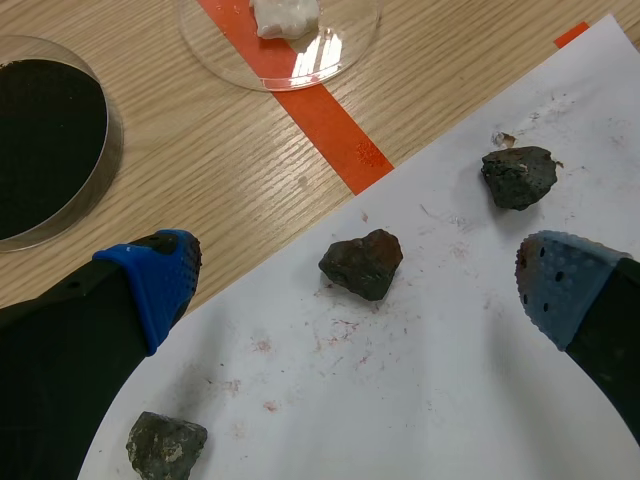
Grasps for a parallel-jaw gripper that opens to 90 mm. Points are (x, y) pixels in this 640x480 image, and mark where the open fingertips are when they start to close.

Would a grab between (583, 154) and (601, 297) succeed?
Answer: No

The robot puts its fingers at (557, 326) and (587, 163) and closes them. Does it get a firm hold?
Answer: No

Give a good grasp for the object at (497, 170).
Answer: [[511, 117], [521, 253]]

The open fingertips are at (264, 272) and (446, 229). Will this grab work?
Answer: Yes

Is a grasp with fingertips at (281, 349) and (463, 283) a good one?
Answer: No

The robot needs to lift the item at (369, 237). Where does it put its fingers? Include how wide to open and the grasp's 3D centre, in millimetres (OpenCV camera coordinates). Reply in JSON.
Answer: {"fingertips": [[301, 234], [422, 288]], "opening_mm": 48, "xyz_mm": [14, 5, 144]}

